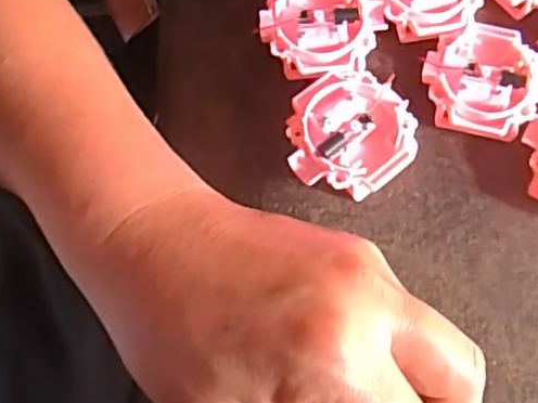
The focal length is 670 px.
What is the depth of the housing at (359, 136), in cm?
28.8
